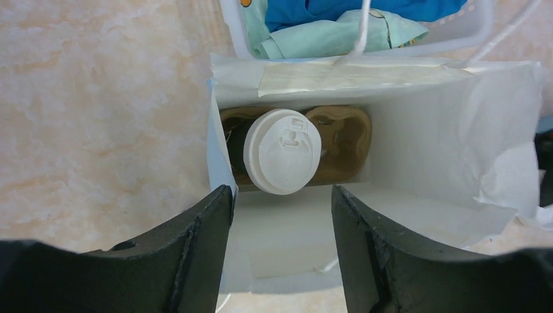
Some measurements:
**Question:** I want the depth gap: how far behind pixel (294, 285) is pixel (30, 223) (m)?
**Answer:** Close to 0.188 m.

**Question:** Could you estimate how far pixel (29, 154) is from the camera (m)?
**Answer:** Looks like 0.349 m.

**Question:** Identify the one closer to the camera: pixel (25, 218) or pixel (454, 98).
**Answer:** Pixel (454, 98) is closest.

**Question:** Does pixel (108, 69) appear deeper in the image than pixel (242, 33)? Write 1 for yes and 0 for no.
**Answer:** 1

